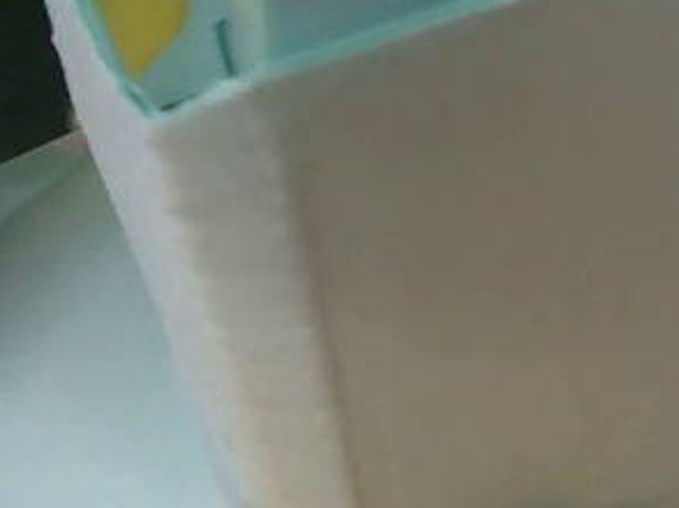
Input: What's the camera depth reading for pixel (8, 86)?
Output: 16.6 cm.
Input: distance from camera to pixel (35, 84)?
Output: 16.9 cm.
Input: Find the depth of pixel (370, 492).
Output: 8.0 cm.
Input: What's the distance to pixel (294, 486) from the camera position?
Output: 7.9 cm.
